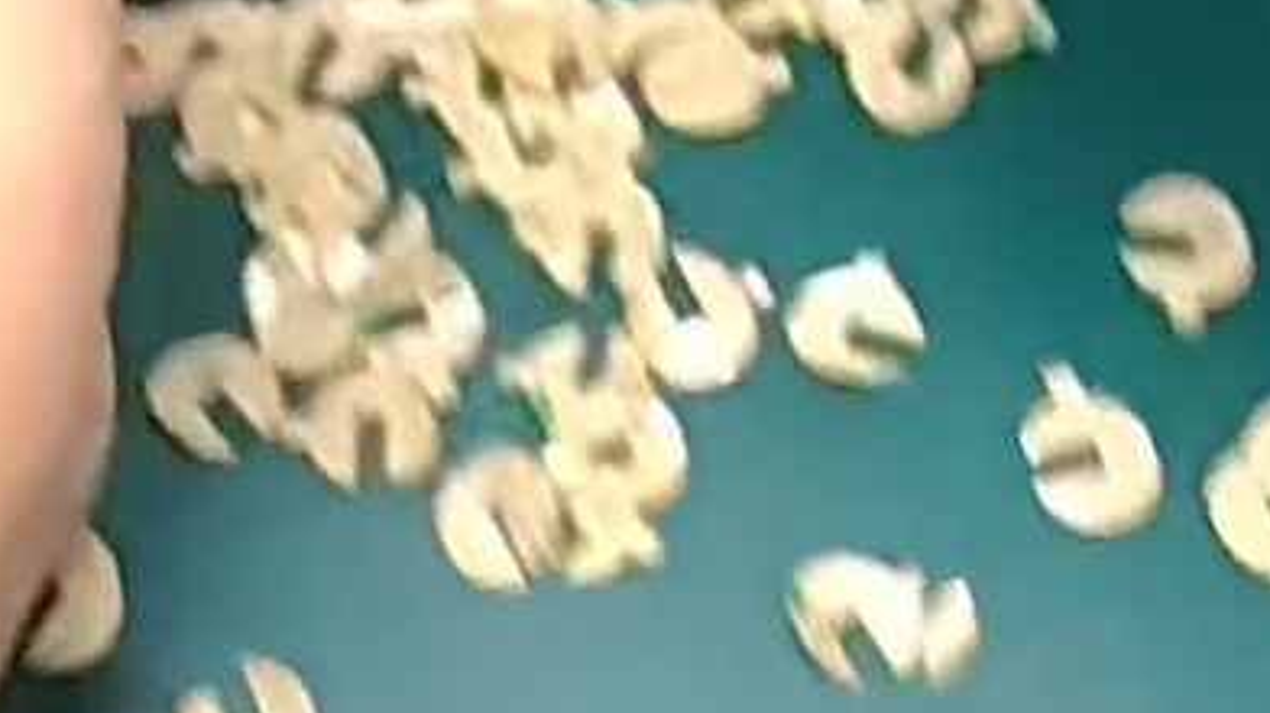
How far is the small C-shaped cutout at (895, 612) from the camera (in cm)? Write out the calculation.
Endpoints: (787, 618), (980, 618)
True size: about 2.5 cm
Size in pixels = 980 - 787 = 193 px
Focal length: about 2540 px
Distance from the camera = focal length * true size / size in pixels = 2540 * 2.5 / 193 = 32.9 cm
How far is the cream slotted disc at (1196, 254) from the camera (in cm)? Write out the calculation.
Endpoints: (1139, 185), (1234, 307)
True size: about 2.2 cm
Size in pixels = sqrt((1234 - 1139)^2 + (307 - 185)^2) = 155 px
Distance from the camera = focal length * true size / size in pixels = 2540 * 2.2 / 155 = 36.1 cm
